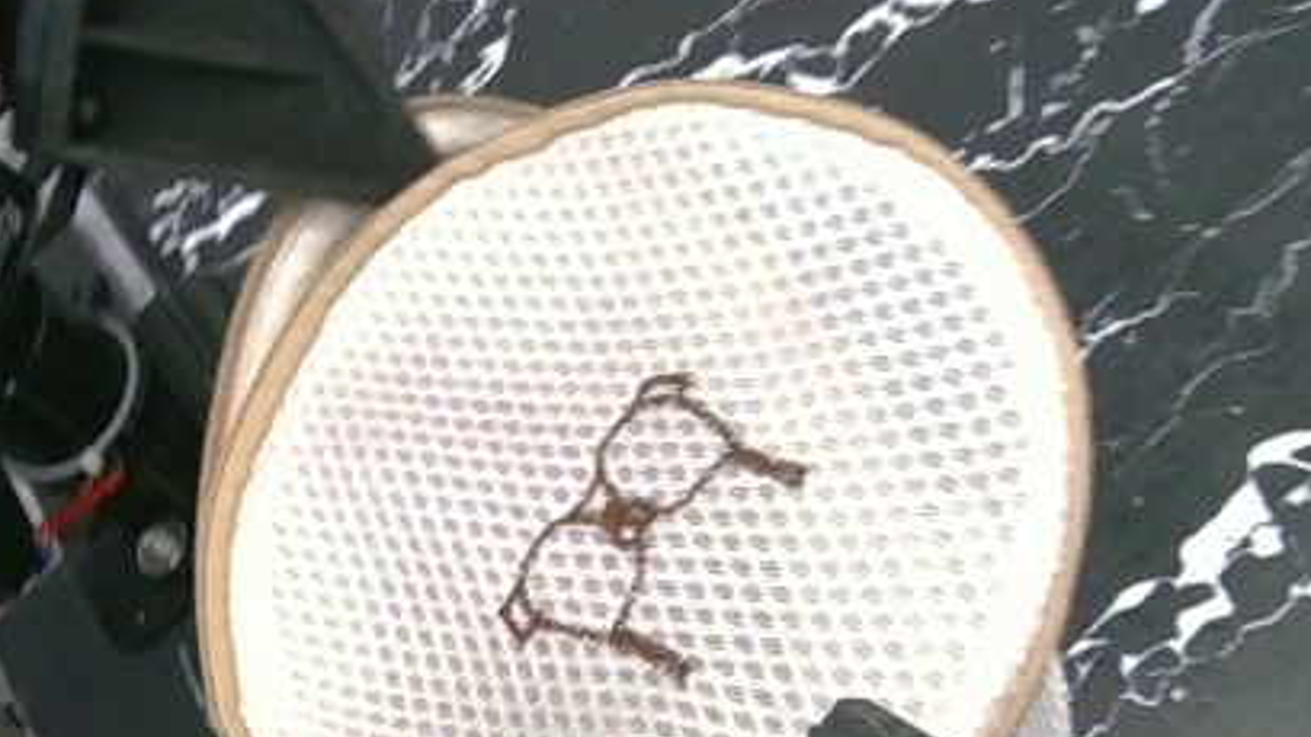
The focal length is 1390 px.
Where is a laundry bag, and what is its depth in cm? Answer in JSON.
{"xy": [652, 434], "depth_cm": 24.7}
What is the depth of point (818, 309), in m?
0.238
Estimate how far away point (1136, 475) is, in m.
0.356
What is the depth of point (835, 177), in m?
0.242
